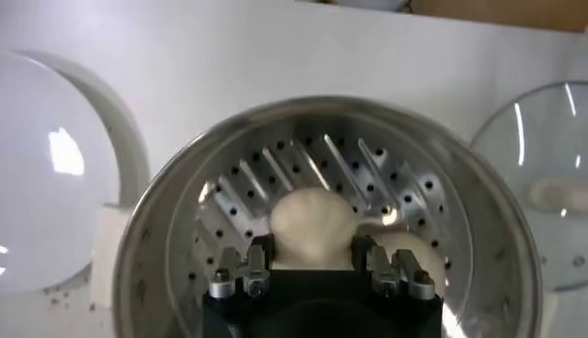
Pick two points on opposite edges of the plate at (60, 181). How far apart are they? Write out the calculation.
Physical span: about 27.8 cm
Edge pixels: (59, 74), (59, 282)
Apparent span = 282 - 74 = 208 px
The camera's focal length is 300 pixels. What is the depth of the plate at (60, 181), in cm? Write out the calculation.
Depth = focal length * physical span / apparent span = 300 * 27.8 / 208 = 40.1 cm
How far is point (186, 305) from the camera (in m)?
0.282
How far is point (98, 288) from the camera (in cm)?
23.1
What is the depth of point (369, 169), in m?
0.268
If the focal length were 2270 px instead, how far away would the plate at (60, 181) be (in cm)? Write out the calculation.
Depth = focal length * physical span / apparent span = 2270 * 27.8 / 208 = 303.4 cm
